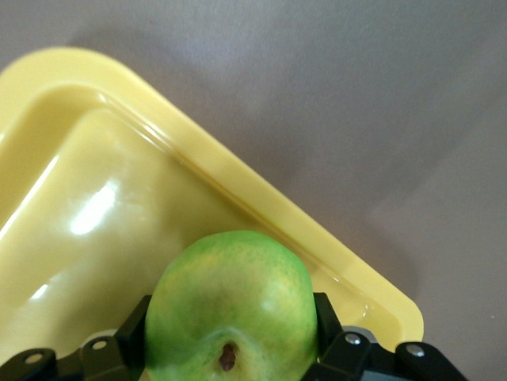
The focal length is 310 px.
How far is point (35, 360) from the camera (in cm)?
9.9
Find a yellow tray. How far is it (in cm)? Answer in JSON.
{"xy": [113, 182], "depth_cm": 15.9}
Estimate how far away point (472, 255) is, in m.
0.212
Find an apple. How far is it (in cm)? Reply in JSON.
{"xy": [231, 315], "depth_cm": 11.1}
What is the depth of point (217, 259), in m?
0.121
